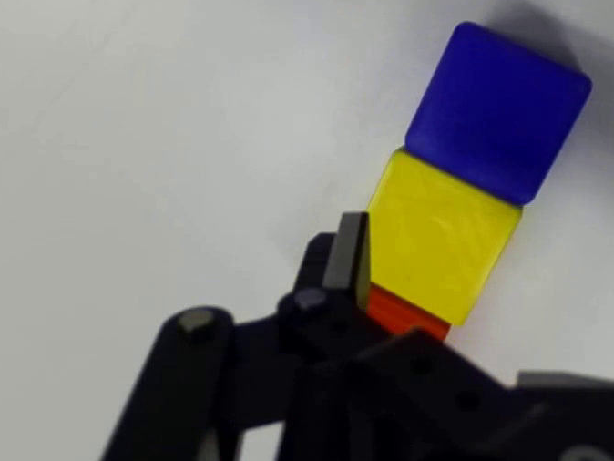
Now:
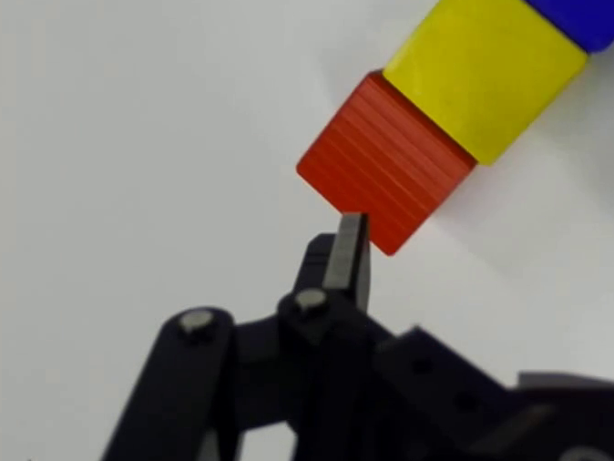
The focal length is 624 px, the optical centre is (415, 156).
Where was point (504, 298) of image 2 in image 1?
hidden
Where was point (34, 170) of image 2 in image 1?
[30, 414]
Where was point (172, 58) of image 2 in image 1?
[145, 277]
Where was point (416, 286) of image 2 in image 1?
hidden
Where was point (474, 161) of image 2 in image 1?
[447, 324]
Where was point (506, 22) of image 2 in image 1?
[441, 196]
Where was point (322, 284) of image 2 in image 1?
on the gripper
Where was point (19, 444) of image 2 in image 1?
out of view
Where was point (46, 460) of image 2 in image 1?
out of view
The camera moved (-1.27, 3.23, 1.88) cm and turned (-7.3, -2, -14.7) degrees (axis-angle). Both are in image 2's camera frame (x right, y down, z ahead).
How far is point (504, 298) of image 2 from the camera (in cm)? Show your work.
In image 1: hidden, so can't triangulate
Depth ≈ 27.3 cm
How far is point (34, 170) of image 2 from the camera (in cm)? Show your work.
In image 1: (30, 414)
Lens distortion: small
With the camera's turn undone = (30, 414) rotated by (7.3, 2, 14.7) degrees = (31, 226)
Shift in y = 226 - 170 = 56 px
Pixels from centre = 226 - 156 = 70 px
Depth = (focal length × move down - pixels from centre × move ahead) / shift = (624 × 3.23 - 70 × 1.88) / 56 = (2015.52 - 131.6) / 56 = 1883.92 / 56 = 33.6 cm
